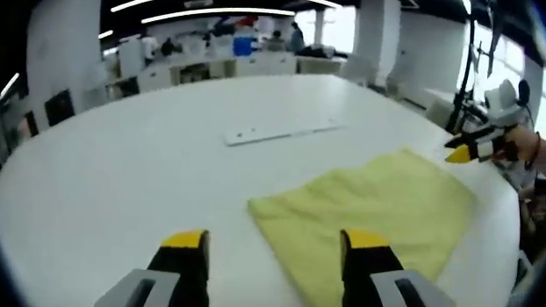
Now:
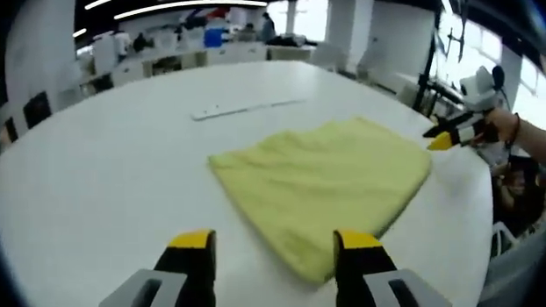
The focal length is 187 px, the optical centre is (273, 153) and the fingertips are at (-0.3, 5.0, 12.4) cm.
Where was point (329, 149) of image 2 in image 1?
[379, 193]
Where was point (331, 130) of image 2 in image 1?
[379, 166]
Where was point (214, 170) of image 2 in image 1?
[256, 220]
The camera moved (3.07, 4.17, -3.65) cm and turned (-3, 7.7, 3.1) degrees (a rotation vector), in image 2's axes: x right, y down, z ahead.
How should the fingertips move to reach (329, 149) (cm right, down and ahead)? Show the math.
In image 1: (379, 193)
Lens distortion: too large to triangulate
Depth ~ 29.1 cm
Right of the camera ~ 9.0 cm
Down from the camera ~ -0.6 cm
Offset = (right, down, depth) - fingertips = (9.0, -0.6, 29.1) - (-0.3, 5.0, 12.4) = (9.3, -5.6, 16.7) cm
Between the fingers? no
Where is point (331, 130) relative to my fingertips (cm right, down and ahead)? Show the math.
In image 1: (379, 166)
Lens distortion: too large to triangulate
Depth ~ 34.6 cm
Right of the camera ~ 11.2 cm
Down from the camera ~ -4.4 cm
Offset = (right, down, depth) - fingertips = (11.2, -4.4, 34.6) - (-0.3, 5.0, 12.4) = (11.5, -9.4, 22.2) cm
Between the fingers? no
